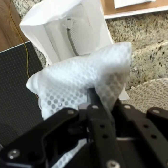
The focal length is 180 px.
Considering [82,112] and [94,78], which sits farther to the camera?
[94,78]

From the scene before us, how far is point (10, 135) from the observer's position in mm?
1673

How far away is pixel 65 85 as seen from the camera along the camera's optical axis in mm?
169

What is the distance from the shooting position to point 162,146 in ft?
0.279

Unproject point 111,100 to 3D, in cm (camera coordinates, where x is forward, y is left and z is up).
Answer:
(14.7, -2.2, -1.4)

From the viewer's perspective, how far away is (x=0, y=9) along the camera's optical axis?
122.1 cm

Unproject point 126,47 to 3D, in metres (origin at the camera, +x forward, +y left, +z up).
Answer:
(0.150, -0.035, 0.030)

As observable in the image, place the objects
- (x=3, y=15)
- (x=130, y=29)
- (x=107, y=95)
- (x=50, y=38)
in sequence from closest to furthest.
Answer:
1. (x=107, y=95)
2. (x=50, y=38)
3. (x=130, y=29)
4. (x=3, y=15)

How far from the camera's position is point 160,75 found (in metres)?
0.630

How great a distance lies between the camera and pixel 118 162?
72 mm

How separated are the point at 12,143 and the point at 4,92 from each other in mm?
1526

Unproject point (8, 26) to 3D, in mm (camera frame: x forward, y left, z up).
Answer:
(1283, 570, 432)

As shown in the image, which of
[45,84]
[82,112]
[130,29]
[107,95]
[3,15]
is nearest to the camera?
[82,112]

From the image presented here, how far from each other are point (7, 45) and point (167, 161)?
1.458 metres

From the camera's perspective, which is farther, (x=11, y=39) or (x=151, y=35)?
(x=11, y=39)

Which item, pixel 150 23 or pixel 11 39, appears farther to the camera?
pixel 11 39

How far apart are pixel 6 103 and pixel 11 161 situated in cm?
158.9

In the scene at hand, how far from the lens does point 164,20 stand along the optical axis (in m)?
0.665

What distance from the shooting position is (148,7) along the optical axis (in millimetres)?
628

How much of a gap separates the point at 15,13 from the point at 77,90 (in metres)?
1.310

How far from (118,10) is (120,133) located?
0.567 metres

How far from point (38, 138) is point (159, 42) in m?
0.588

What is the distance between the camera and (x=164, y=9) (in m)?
0.618
